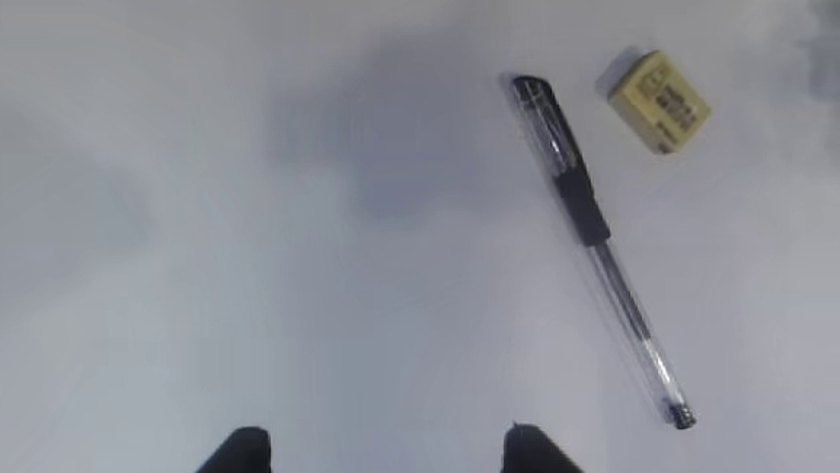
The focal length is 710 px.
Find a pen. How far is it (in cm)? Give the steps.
Pixel: (601, 249)
Edges: (525, 76), (684, 428)
Apparent span = √((684 − 525)² + (428 − 76)²) = 386 px
Physical span ≈ 14.9 cm
Depth = focal length × physical span ÷ apparent span = 710 × 14.9 ÷ 386 = 27.4 cm
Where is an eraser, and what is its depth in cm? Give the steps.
Pixel: (658, 99)
Edges: (629, 68), (689, 139)
Apparent span = √((689 − 629)² + (139 − 68)²) = 93 px
Physical span ≈ 3.5 cm
Depth = focal length × physical span ÷ apparent span = 710 × 3.5 ÷ 93 = 26.7 cm
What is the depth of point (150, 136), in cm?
24.2
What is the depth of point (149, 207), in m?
0.244
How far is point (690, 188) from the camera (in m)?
0.282
